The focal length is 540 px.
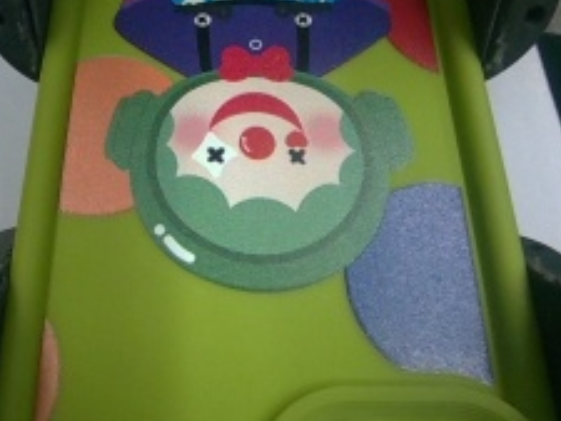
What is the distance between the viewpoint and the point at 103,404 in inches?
2.56

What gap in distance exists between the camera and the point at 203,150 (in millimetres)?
80

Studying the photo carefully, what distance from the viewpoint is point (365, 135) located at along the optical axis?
0.275 feet

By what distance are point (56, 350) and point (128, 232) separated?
1.8 cm

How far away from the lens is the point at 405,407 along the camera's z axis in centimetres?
6.8

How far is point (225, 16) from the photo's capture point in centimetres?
8.9

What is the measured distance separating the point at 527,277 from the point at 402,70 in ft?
0.12

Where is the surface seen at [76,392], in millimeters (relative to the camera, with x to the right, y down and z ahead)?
(-26, 23, 65)

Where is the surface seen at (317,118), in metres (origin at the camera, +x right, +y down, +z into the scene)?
(0.005, -0.014, 0.084)

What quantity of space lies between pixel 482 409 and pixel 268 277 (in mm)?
30

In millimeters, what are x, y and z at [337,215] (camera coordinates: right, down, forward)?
(8, 1, 78)

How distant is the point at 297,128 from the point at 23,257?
0.04 m

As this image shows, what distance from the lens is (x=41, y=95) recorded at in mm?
79

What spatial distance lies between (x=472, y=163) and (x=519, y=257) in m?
0.01

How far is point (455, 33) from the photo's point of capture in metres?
0.09

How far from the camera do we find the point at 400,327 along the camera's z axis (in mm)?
74

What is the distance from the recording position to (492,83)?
220 millimetres

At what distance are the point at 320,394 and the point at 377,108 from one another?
44 millimetres
